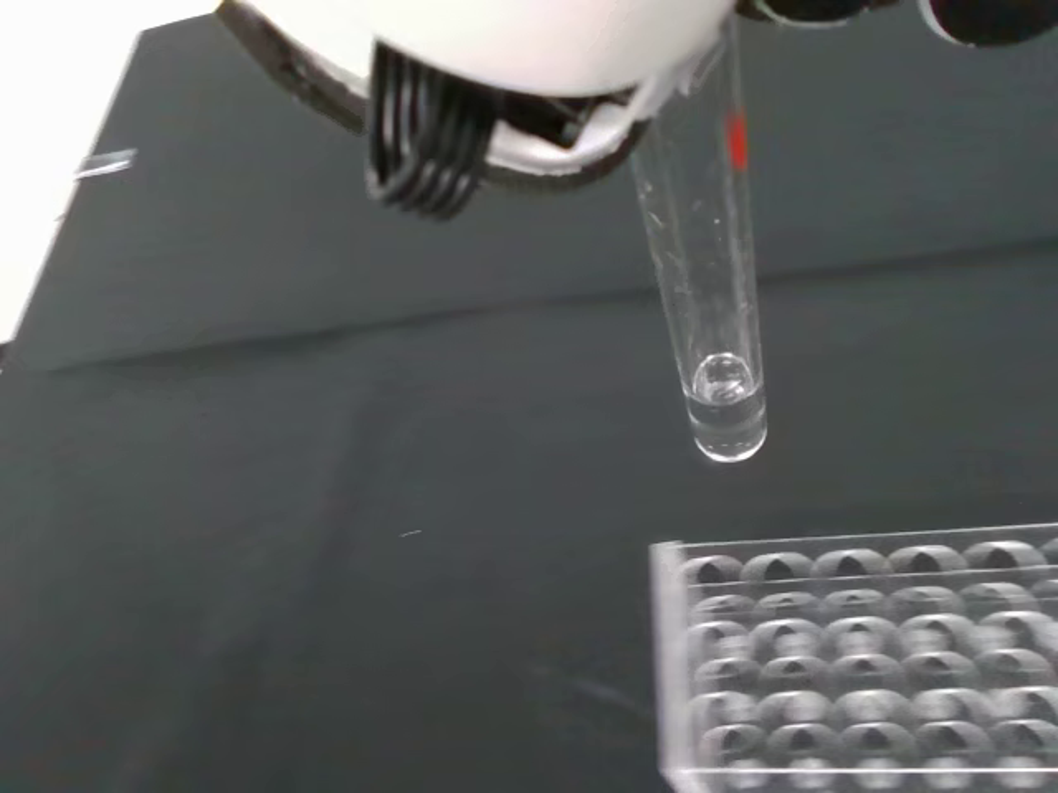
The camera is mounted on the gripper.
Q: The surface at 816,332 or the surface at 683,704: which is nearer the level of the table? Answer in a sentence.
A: Of the surface at 816,332 and the surface at 683,704, the surface at 816,332 is lower.
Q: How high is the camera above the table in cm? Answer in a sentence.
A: The camera is 40.5 cm above the table.
